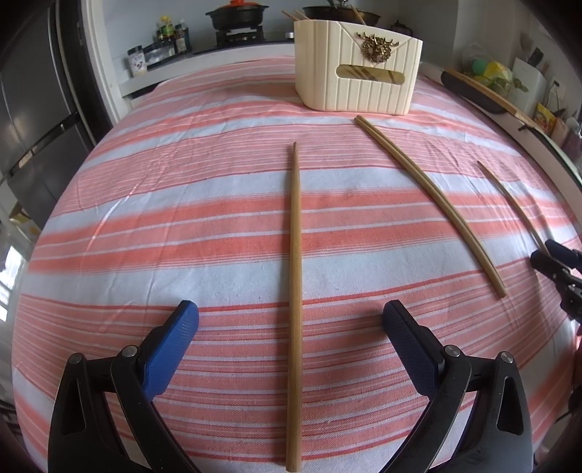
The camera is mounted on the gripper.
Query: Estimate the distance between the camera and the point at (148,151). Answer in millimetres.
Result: Approximately 212 millimeters.
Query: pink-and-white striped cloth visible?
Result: Yes.
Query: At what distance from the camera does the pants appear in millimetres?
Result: No pants in this image.
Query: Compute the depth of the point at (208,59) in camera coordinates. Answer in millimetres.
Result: Approximately 462 millimeters.
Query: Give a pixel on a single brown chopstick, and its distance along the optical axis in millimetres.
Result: (295,291), 117 millimeters
